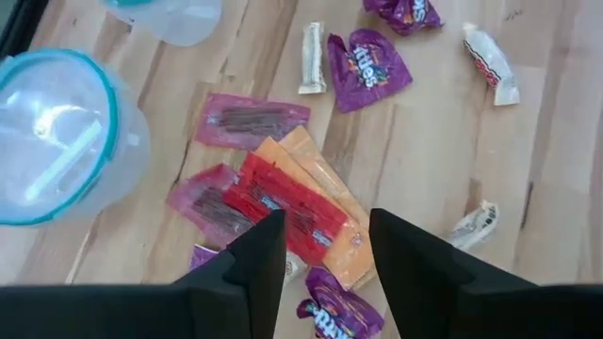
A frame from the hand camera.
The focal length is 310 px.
Q1. A tray lid slides in from the camera's right side. Which is hidden last: the purple candy packet at (409,15) or the red packet at (267,191)?
A1. The red packet

Q2. If the red packet at (267,191) is tapped gently on its left side as the camera sees it, so it shifts a bit, are the purple candy packet at (409,15) and the red packet at (267,191) closer together or further apart afterwards?
A2. Closer together

